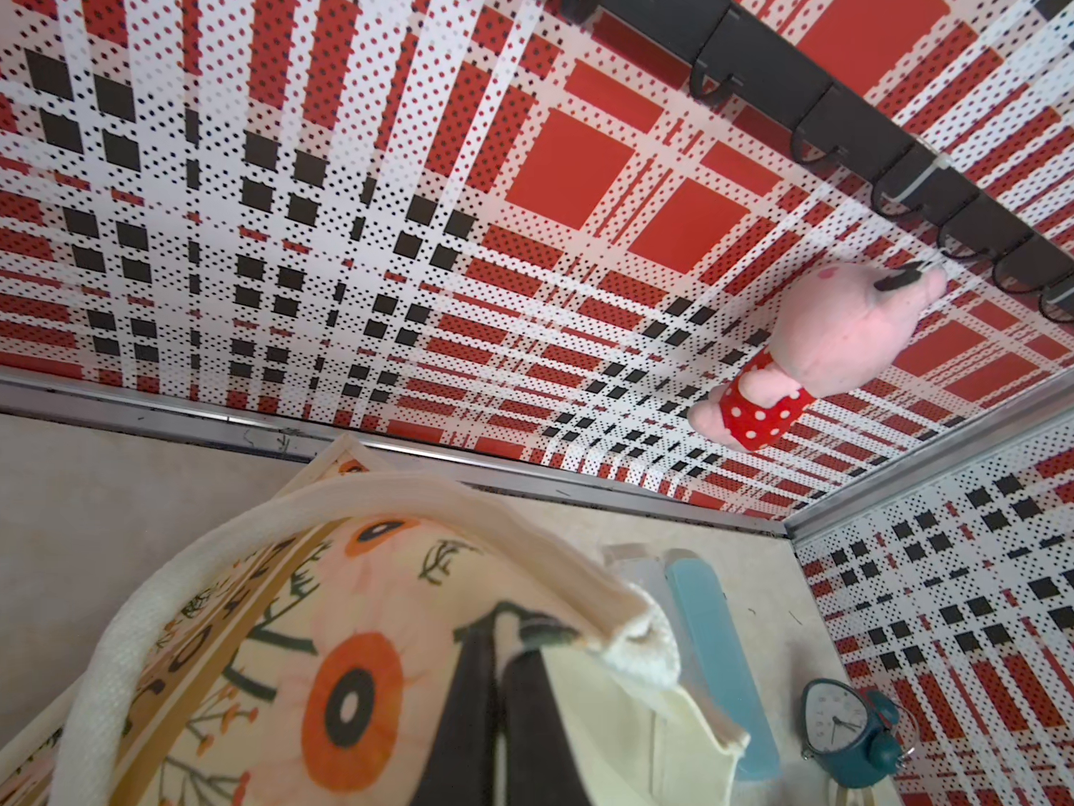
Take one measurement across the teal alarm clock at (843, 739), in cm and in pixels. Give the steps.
Actual size ≈ 10.2 cm
Edge pixels: (823, 767), (878, 692)
Size in pixels = √((878 − 823)² + (767 − 692)²) = 93 px
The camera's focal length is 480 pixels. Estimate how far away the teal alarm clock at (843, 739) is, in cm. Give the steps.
Depth = focal length × actual size ÷ size in pixels = 480 × 10.2 ÷ 93 = 52.6 cm
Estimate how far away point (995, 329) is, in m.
0.508
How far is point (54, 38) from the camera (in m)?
0.261
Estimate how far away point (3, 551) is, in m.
0.354
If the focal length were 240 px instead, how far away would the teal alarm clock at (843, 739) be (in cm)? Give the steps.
Depth = focal length × actual size ÷ size in pixels = 240 × 10.2 ÷ 93 = 26.3 cm
